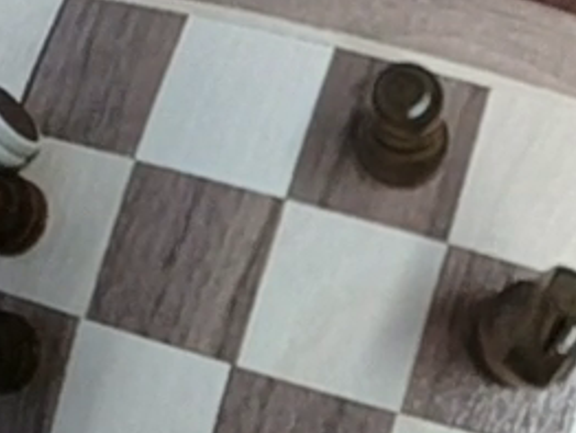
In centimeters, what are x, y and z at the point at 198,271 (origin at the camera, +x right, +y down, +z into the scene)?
(-1.6, 1.0, 13.2)

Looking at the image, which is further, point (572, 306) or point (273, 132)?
point (273, 132)

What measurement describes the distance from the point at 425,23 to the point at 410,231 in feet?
0.134

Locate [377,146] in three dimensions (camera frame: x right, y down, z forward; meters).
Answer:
(0.015, -0.012, 0.122)

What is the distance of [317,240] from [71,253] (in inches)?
1.83

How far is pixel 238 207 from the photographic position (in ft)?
0.437

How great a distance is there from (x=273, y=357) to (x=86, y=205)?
4.6 cm

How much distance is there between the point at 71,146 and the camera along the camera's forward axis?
0.141 metres

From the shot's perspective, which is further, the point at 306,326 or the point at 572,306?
the point at 306,326

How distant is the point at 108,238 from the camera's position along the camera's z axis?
13.5cm

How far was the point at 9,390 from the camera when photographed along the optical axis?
130mm

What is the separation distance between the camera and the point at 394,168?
0.124m

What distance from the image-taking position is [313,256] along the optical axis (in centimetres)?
12.9

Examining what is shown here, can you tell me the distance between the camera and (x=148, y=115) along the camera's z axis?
14.0 centimetres

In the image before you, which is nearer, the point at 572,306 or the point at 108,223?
the point at 572,306

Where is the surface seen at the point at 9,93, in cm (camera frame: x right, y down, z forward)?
(-5.7, -2.6, 14.5)

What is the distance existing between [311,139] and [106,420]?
2.47 inches

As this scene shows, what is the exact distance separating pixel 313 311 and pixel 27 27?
0.085 m

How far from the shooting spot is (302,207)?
0.432ft

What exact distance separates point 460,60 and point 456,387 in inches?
2.36

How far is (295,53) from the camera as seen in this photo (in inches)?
5.45
